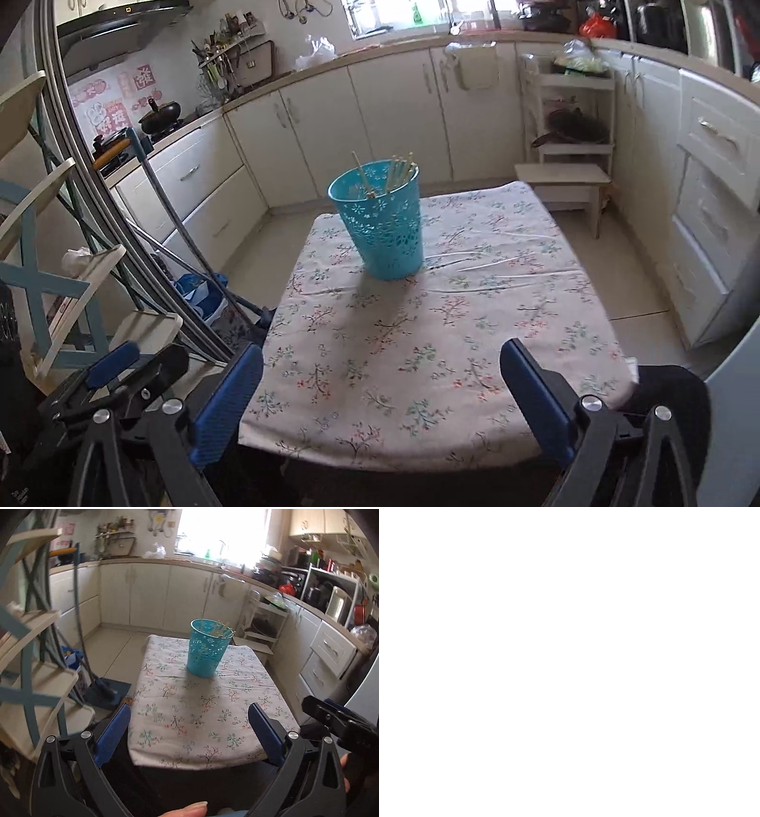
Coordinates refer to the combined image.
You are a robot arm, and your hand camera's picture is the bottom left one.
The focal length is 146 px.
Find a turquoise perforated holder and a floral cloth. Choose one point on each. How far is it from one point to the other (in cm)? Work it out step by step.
Turquoise perforated holder: pixel (206, 648), depth ≈ 41.1 cm
Floral cloth: pixel (201, 712), depth ≈ 37.2 cm
Gap in the image plane ≈ 17.2 cm
Depth gap = 41.1 − 37.2 = 3.9 cm
Distance = √(gap in the image plane² + depth gap²) = √(17.2² + 3.9²) = 17.6 cm
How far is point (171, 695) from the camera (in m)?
0.399
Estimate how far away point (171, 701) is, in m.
0.384
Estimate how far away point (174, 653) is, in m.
0.563
